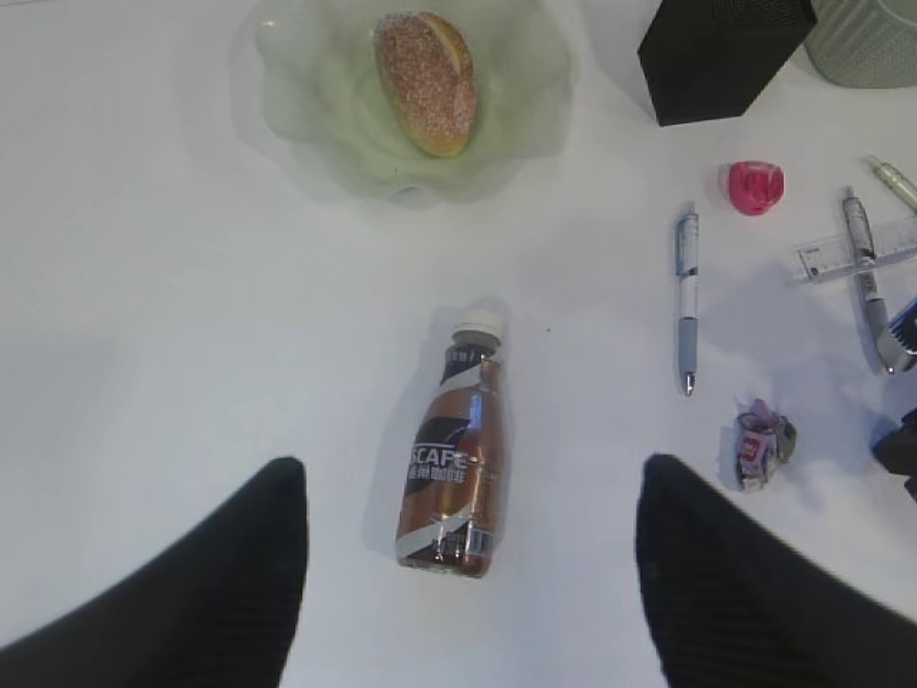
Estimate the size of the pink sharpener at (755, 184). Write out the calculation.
True size ≈ 4.0 cm
Opposite edges: (755, 161), (755, 214)
Apparent size = 214 − 161 = 53 px
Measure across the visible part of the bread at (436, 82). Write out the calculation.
True size ≈ 6.5 cm
Opposite edges: (382, 88), (474, 79)
Apparent size = √((474 − 382)² + (88 − 79)²) = 92 px
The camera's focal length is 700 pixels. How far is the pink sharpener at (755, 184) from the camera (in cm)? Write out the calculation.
Distance = focal length × true size / apparent size = 700 × 4.0 / 53 = 52.8 cm
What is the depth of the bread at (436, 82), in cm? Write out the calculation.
Distance = focal length × true size / apparent size = 700 × 6.5 / 92 = 49.5 cm
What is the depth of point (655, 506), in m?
0.108
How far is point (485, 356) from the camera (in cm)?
44.7
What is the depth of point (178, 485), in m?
0.447
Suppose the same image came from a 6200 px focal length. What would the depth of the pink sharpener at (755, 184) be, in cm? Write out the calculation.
Distance = focal length × true size / apparent size = 6200 × 4.0 / 53 = 467.9 cm
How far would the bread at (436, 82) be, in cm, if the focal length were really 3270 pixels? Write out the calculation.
Distance = focal length × true size / apparent size = 3270 × 6.5 / 92 = 231.0 cm
